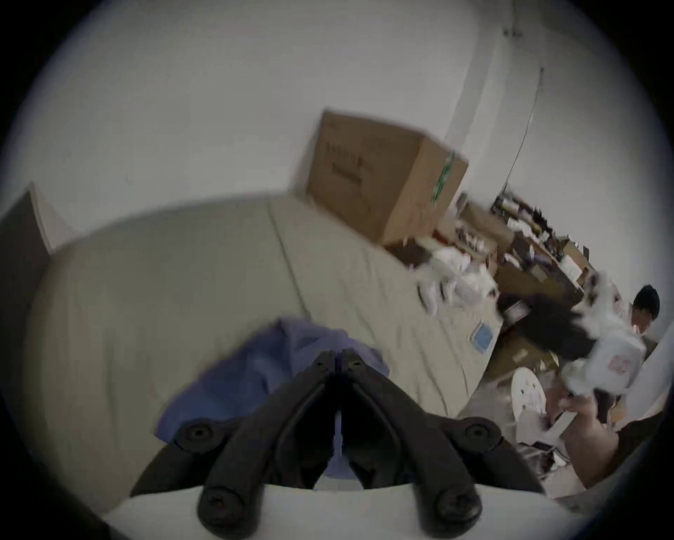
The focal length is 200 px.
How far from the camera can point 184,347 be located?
0.30 meters

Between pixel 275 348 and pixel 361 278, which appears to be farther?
pixel 361 278

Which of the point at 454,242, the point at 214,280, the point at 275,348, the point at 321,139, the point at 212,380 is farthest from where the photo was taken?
the point at 454,242

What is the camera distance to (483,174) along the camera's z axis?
2009 millimetres

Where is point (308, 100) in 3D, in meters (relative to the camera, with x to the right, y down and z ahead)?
(-0.140, -0.834, 0.737)

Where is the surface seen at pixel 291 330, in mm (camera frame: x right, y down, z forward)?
(-91, 119, 380)

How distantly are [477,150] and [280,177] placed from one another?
2.30 metres

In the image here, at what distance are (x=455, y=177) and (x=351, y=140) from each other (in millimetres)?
530

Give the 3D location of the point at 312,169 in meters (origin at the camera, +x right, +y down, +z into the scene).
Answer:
(-0.140, -0.566, 1.019)

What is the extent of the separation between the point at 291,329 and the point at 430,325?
0.40 meters

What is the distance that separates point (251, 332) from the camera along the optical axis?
378mm

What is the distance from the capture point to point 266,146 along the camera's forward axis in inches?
31.27

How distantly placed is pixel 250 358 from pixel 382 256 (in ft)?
1.91

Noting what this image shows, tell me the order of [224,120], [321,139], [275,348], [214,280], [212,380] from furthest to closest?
[321,139] > [224,120] > [214,280] > [275,348] > [212,380]

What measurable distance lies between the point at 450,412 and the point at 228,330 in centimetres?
52.5

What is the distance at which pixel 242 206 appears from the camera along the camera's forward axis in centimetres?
76.8

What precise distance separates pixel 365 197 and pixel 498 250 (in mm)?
1252

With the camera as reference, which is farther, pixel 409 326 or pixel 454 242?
pixel 454 242

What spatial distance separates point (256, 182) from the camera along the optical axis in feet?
2.92

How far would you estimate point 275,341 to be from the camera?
0.36 meters

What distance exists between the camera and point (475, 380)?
411mm

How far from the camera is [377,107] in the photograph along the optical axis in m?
0.96

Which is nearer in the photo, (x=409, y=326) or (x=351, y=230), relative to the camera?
(x=409, y=326)
